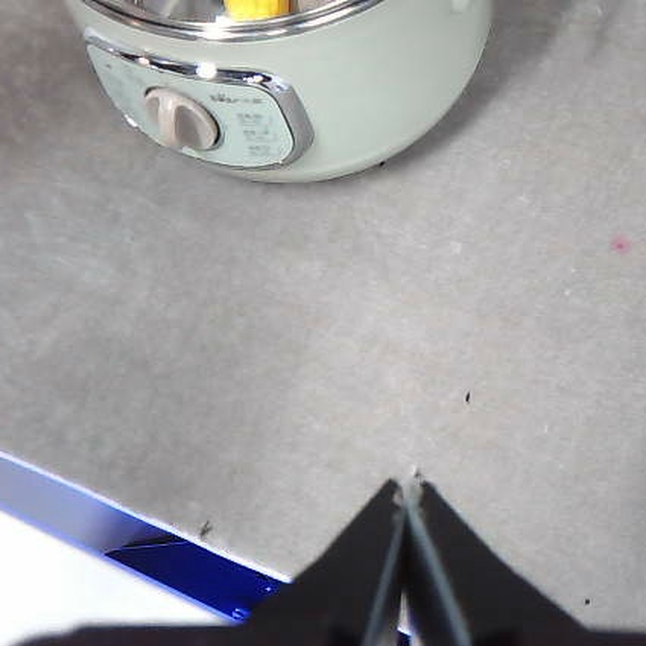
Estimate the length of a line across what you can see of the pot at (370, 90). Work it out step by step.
Real size ≈ 20.2 cm
Opposite edges: (105, 91), (462, 91)
Apparent size = 462 - 105 = 357 px
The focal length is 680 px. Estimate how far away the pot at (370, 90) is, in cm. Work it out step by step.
Distance from the camera = focal length × real size / apparent size = 680 × 20.2 / 357 = 38.5 cm
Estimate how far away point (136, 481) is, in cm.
38.8
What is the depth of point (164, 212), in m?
0.439
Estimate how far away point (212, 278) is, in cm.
42.4
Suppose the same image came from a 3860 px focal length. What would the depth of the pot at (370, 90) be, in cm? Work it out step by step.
Distance from the camera = focal length × real size / apparent size = 3860 × 20.2 / 357 = 218.4 cm
